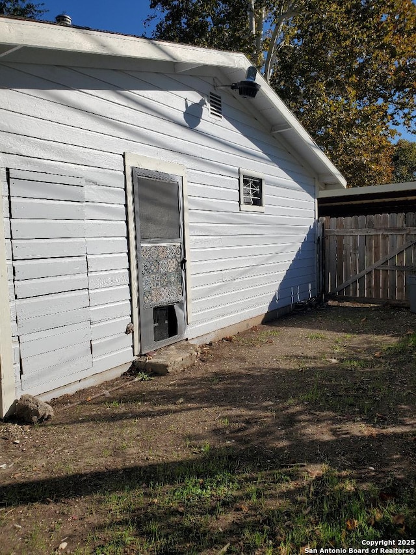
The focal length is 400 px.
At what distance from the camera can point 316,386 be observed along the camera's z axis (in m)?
4.63

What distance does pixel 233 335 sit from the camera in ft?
24.5

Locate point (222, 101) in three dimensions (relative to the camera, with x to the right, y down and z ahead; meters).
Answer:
(0.26, -3.14, 7.11)

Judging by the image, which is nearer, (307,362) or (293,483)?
(293,483)

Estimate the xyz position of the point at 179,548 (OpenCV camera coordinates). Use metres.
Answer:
(-0.15, 1.45, 2.12)

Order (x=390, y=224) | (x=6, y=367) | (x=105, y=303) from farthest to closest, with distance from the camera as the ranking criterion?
(x=390, y=224), (x=105, y=303), (x=6, y=367)

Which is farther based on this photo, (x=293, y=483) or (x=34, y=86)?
(x=34, y=86)

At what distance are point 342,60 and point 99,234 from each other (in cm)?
1538

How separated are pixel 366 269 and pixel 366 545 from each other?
8665mm

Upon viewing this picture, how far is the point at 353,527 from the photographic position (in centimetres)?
223

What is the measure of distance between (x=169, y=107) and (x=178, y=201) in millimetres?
1363

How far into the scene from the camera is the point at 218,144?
697 centimetres

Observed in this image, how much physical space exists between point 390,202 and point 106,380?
10.9m

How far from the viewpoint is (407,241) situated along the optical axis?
9.34 m

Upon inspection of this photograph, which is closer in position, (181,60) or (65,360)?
(65,360)

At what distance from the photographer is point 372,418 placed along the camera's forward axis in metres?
3.72

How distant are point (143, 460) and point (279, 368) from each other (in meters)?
2.75

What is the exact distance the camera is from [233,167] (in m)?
7.37

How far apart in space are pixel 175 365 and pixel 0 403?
2.14 meters

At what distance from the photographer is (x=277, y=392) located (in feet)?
14.8

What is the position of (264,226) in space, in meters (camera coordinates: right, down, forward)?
(1.19, -1.09, 8.41)

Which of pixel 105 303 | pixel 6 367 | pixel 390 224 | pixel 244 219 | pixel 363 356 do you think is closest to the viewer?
pixel 6 367

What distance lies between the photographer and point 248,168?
25.7ft
